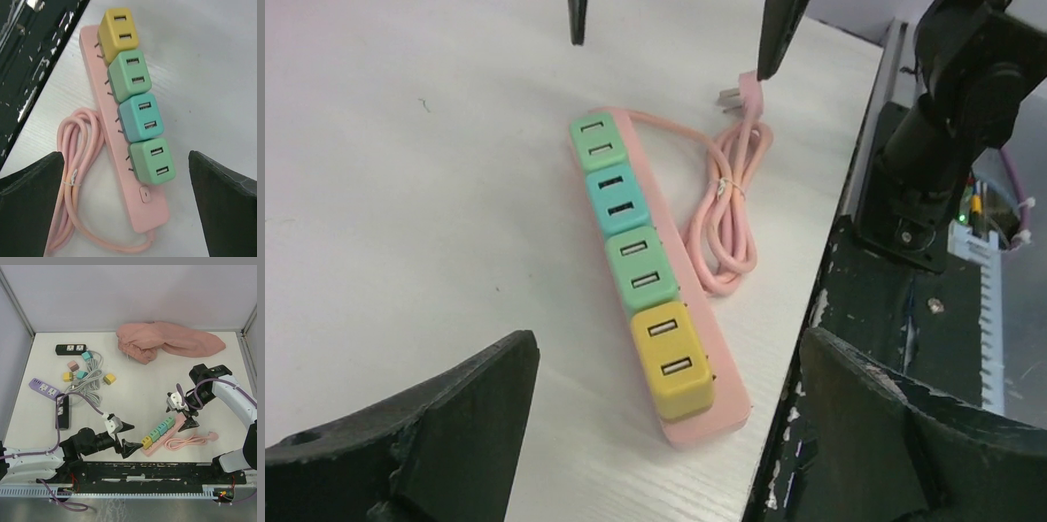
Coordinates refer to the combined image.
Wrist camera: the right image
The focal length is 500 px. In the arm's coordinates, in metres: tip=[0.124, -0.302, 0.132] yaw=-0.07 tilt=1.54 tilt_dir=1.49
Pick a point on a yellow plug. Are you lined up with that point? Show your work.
Yellow plug: at (673, 356)
Spot straight below the gripper: (628, 463)
Offset right in the picture ≈ 0.011 m
Offset up in the picture ≈ 0.022 m
Picture right, in the arm's axes = (cos(yaw), sin(yaw)) = (cos(-0.07), sin(-0.07)) = (0.998, -0.070)
Picture up, in the arm's axes = (-sin(yaw), cos(yaw)) = (0.070, 0.998)
Move = offset right · picture right + offset up · picture up = 0.011 · (0.998, -0.070) + 0.022 · (0.070, 0.998) = (0.013, 0.021) m
Goal = tip + move = (0.124, -0.302) + (0.013, 0.021) = (0.137, -0.281) m
Length of the move = √(0.013² + 0.021²) = 0.025 m
Lined up (within 0.02 m)? 0.025 ≥ 0.02, so no
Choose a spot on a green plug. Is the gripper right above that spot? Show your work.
Green plug: at (642, 270)
Spot straight below the gripper: (628, 463)
Offset right in the picture ≈ -0.004 m
Offset up in the picture ≈ 0.062 m
Picture right, in the arm's axes = (cos(yaw), sin(yaw)) = (cos(-0.07), sin(-0.07)) = (0.998, -0.070)
Picture up, in the arm's axes = (-sin(yaw), cos(yaw)) = (0.070, 0.998)
Move = offset right · picture right + offset up · picture up = -0.004 · (0.998, -0.070) + 0.062 · (0.070, 0.998) = (0.000, 0.062) m
Goal = tip + move = (0.124, -0.302) + (0.000, 0.062) = (0.124, -0.240) m
Length of the move = √(0.000² + 0.062²) = 0.062 m
Lined up (within 0.02 m)? 0.062 ≥ 0.02, so no
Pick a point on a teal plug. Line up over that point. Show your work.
Teal plug: at (615, 202)
Spot straight below the gripper: (628, 463)
Offset right in the picture ≈ -0.018 m
Offset up in the picture ≈ 0.102 m
Picture right, in the arm's axes = (cos(yaw), sin(yaw)) = (cos(-0.07), sin(-0.07)) = (0.998, -0.070)
Picture up, in the arm's axes = (-sin(yaw), cos(yaw)) = (0.070, 0.998)
Move = offset right · picture right + offset up · picture up = -0.018 · (0.998, -0.070) + 0.102 · (0.070, 0.998) = (-0.011, 0.103) m
Goal = tip + move = (0.124, -0.302) + (-0.011, 0.103) = (0.113, -0.199) m
Length of the move = √((-0.011)² + 0.103²) = 0.104 m
Lined up already (within 0.02 m)? 0.104 ≥ 0.02, so no
